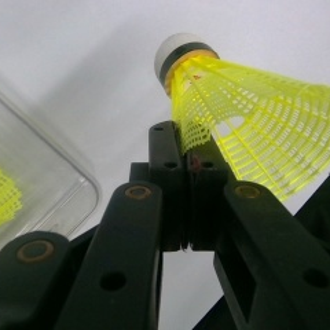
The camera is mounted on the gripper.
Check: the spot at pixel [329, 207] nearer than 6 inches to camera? no
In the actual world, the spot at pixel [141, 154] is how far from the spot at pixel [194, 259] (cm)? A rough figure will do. approx. 9 centimetres
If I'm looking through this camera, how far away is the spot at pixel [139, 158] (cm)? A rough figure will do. approx. 21 centimetres
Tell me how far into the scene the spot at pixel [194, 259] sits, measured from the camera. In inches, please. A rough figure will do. approx. 9 inches
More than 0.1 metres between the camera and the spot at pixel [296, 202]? yes
